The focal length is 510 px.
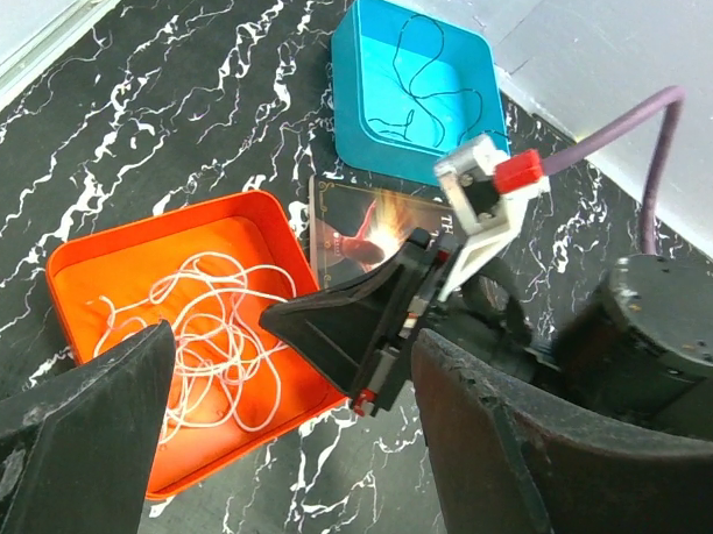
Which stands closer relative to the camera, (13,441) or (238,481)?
(13,441)

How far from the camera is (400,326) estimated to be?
27.4 centimetres

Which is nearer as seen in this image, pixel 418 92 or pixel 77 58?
pixel 77 58

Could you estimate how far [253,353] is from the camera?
41.8cm

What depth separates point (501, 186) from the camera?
0.770 ft

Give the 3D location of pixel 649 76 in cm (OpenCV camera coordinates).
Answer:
(35.5, -23.4, 65.8)

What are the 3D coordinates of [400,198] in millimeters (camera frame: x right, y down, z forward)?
(44, -73, 543)

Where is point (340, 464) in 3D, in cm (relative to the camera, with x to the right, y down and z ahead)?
(-1.4, 16.9, 42.9)

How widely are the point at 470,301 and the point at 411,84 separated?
416mm

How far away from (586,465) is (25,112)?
469 millimetres

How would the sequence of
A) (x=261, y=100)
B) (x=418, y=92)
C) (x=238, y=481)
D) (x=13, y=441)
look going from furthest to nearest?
(x=418, y=92), (x=261, y=100), (x=238, y=481), (x=13, y=441)

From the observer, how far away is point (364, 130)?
489mm

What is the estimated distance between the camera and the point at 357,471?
1.423 feet

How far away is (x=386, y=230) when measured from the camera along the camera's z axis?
20.38 inches

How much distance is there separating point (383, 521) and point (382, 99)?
438 mm

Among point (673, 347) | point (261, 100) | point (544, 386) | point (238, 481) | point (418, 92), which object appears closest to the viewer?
point (673, 347)

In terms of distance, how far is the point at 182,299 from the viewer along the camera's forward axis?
402 millimetres

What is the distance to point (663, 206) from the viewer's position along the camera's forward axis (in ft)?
2.589

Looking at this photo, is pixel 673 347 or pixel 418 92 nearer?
pixel 673 347

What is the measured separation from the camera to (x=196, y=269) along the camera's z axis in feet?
1.361

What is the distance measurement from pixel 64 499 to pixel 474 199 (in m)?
0.210

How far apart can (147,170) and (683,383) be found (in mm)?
398

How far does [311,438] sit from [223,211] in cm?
20.6
